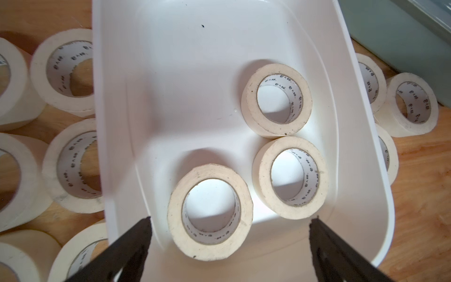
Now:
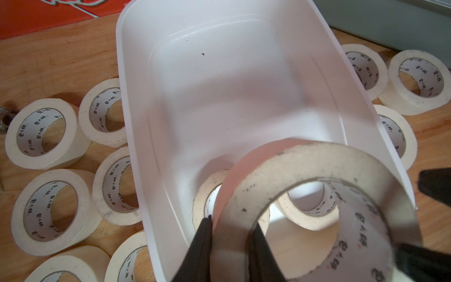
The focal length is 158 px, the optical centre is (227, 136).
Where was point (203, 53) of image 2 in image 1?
[203, 26]
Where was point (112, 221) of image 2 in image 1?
[66, 206]
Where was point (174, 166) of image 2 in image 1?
[152, 151]
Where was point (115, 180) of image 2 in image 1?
[76, 156]
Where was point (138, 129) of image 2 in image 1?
[111, 101]
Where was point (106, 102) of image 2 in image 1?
[73, 58]
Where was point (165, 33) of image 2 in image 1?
out of view
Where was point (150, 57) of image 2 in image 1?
[137, 14]
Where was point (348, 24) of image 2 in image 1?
[359, 32]
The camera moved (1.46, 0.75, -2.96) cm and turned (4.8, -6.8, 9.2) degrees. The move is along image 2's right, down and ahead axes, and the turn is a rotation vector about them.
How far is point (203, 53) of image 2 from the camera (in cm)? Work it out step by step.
In image 1: (203, 26)
Lens distortion: small, but non-square pixels can throw off triangulation
Depth ≈ 33.8 cm
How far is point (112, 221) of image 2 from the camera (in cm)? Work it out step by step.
In image 1: (66, 206)
Lens distortion: small, but non-square pixels can throw off triangulation
Depth ≈ 23.4 cm
